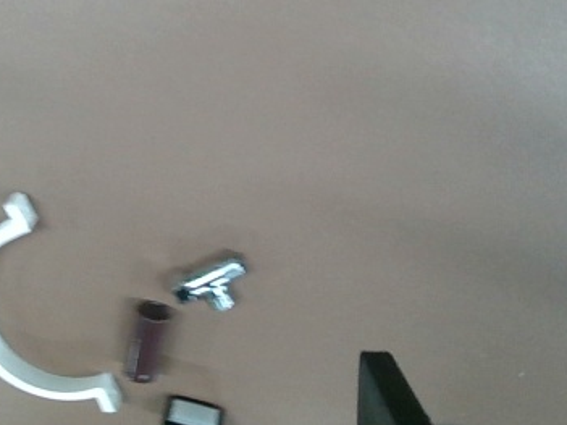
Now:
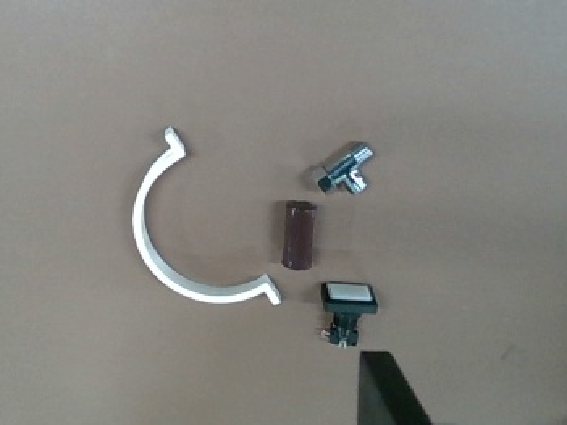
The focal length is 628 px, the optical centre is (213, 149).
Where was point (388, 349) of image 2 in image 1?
out of view
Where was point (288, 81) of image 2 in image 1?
[163, 167]
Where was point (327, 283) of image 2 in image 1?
[174, 397]
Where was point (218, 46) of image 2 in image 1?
[89, 111]
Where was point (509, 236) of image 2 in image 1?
hidden
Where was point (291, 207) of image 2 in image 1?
[140, 312]
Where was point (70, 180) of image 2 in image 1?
out of view
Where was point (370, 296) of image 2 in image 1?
out of view
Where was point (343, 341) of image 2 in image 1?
out of view
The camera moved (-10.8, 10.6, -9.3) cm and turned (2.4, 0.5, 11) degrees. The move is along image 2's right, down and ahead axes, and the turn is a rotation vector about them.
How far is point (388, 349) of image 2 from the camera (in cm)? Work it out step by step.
Match in image 1: out of view, so can't triangulate
Estimated depth ≈ 64.0 cm
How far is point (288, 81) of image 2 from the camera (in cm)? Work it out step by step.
Match in image 1: (163, 167)
Lens distortion: small
With the camera's turn undone = (163, 167) rotated by (-2.4, -0.5, -11) degrees = (164, 203)
Parallax in x = 164 − 288 = -124 px
Pixels from centre = 164 − 213 = -49 px
Depth = (focal length × move right − pixels from centre × move ahead) ÷ parallax = (628 × (-10.8) − (-49) × (-9.3)) ÷ (-124) = (-6782.4 − 455.7) ÷ (-124) = -7238.1 ÷ (-124) = 58.4 cm
